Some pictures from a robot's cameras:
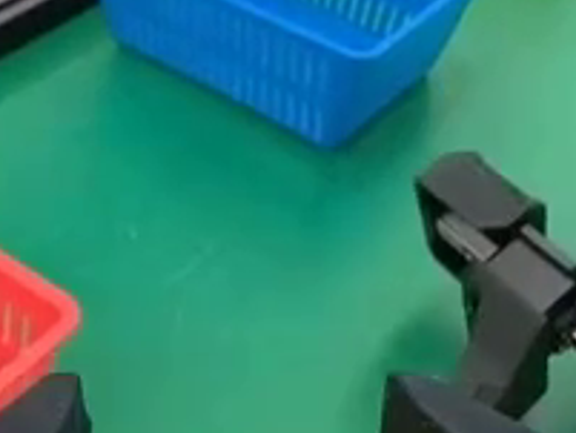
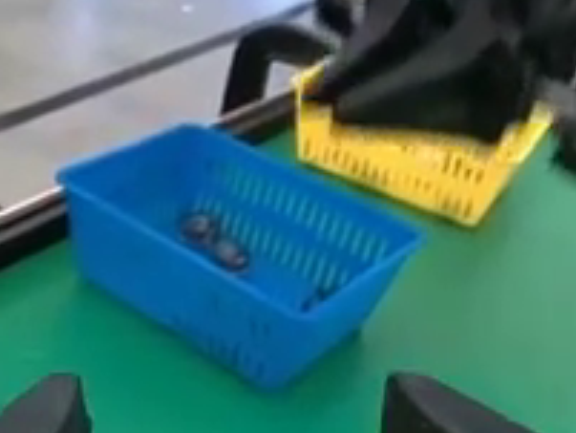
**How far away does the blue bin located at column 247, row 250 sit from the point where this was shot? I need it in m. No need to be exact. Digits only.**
0.55

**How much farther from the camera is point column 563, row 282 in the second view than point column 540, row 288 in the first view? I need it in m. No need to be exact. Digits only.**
0.29

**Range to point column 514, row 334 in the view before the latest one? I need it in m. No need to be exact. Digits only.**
0.29

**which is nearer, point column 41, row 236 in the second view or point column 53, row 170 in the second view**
point column 41, row 236 in the second view

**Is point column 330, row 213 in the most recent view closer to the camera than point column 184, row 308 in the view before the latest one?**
no

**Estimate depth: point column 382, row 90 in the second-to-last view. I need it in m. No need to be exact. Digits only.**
0.40

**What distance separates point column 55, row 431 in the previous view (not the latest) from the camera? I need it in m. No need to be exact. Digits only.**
0.08

